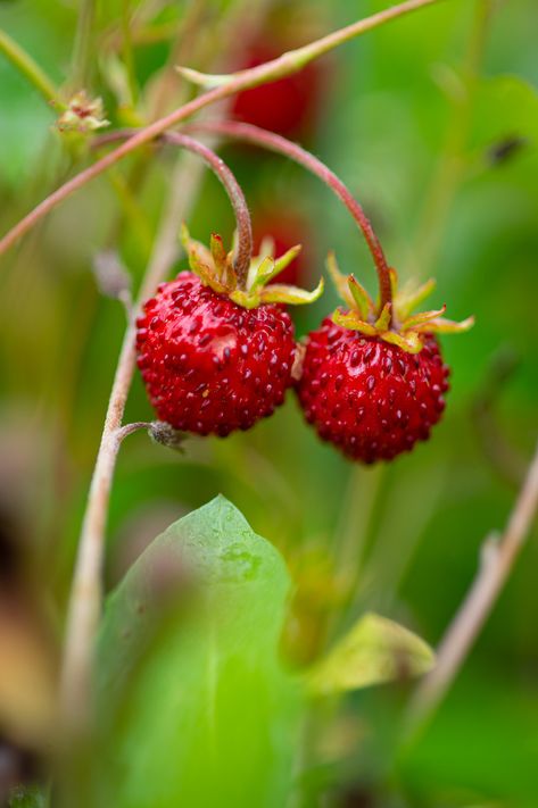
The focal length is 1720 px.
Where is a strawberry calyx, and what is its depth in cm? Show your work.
Pixel: (390, 313)
Endpoints: (338, 293), (468, 330)
Size in pixels = √((468 - 338)² + (330 - 293)²) = 135 px
Physical size ≈ 1.1 cm
Distance from the camera = focal length × physical size / size in pixels = 1720 × 1.1 / 135 = 14.0 cm
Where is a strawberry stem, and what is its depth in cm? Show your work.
Pixel: (323, 175)
Endpoints: (225, 121), (391, 284)
Size in pixels = √((391 - 225)² + (284 - 121)²) = 233 px
Physical size ≈ 1.8 cm
Distance from the camera = focal length × physical size / size in pixels = 1720 × 1.8 / 233 = 13.3 cm
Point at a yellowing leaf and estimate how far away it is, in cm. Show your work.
Pixel: (371, 657)
Endpoints: (308, 676), (423, 641)
Size in pixels = √((423 - 308)² + (676 - 641)²) = 120 px
Physical size ≈ 1.0 cm
Distance from the camera = focal length × physical size / size in pixels = 1720 × 1.0 / 120 = 14.3 cm
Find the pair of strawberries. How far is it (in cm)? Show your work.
Pixel: (262, 356)
Endpoints: (137, 324), (446, 388)
Size in pixels = √((446 - 137)² + (388 - 324)²) = 316 px
Physical size ≈ 2.6 cm
Distance from the camera = focal length × physical size / size in pixels = 1720 × 2.6 / 316 = 14.2 cm
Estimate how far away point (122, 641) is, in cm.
12.4
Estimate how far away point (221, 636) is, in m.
0.117
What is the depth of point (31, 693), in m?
0.133
